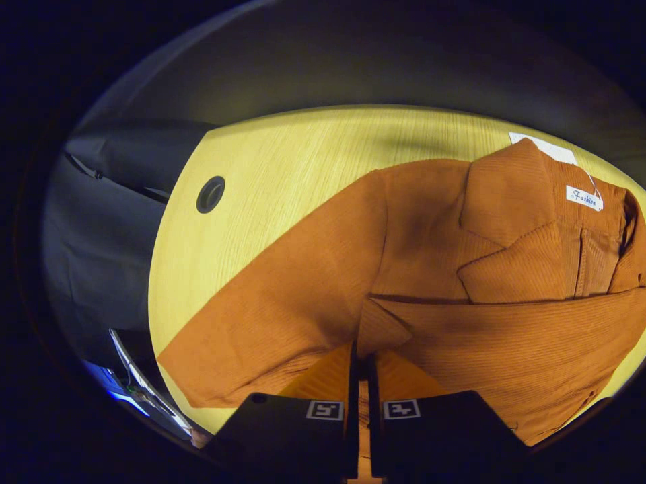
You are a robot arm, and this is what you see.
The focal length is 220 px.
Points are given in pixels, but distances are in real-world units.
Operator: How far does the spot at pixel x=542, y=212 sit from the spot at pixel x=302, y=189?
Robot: The distance from the spot at pixel x=302, y=189 to the spot at pixel x=542, y=212 is 205 mm.
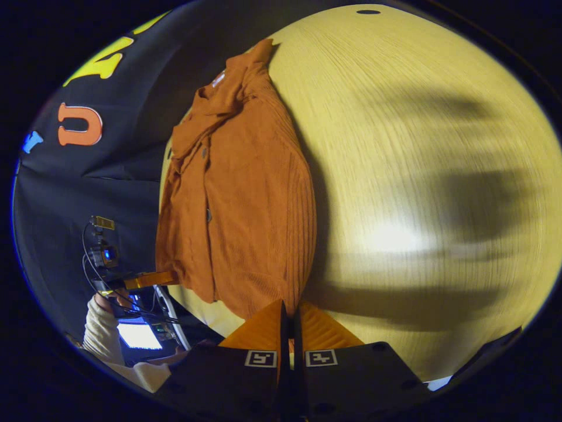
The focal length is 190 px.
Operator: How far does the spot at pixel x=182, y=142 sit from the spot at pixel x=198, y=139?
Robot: The distance from the spot at pixel x=198, y=139 to the spot at pixel x=182, y=142 is 103 mm.
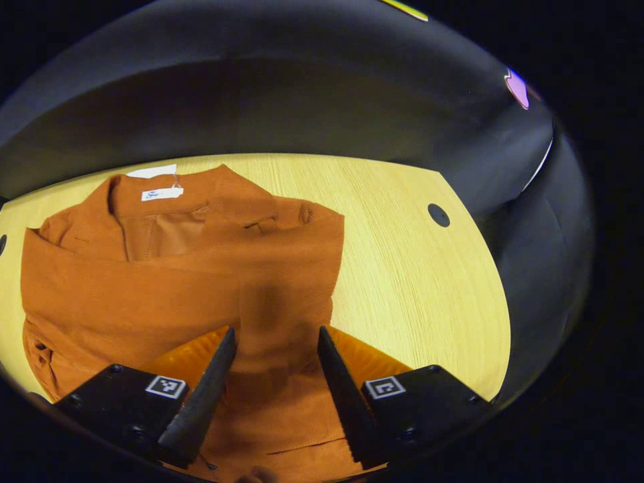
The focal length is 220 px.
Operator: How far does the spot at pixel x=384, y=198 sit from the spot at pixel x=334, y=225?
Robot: The distance from the spot at pixel x=334, y=225 to the spot at pixel x=384, y=198 is 138 mm.
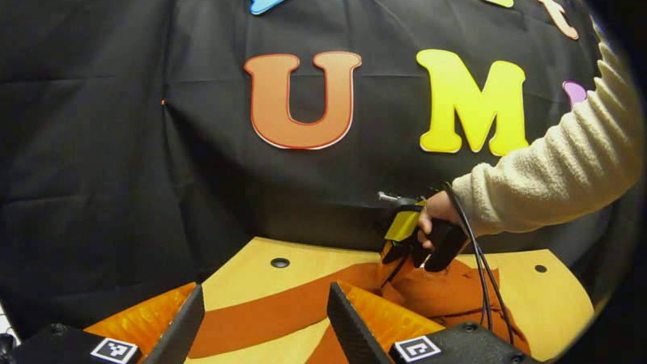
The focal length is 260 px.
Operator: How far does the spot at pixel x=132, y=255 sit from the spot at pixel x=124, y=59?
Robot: The distance from the spot at pixel x=124, y=59 to the spot at pixel x=132, y=255 is 664 mm.
